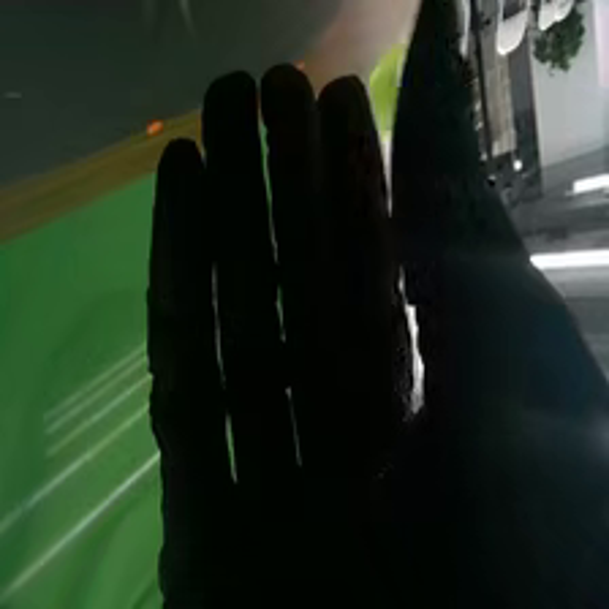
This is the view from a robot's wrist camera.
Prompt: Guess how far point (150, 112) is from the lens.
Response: Around 9.4 in.

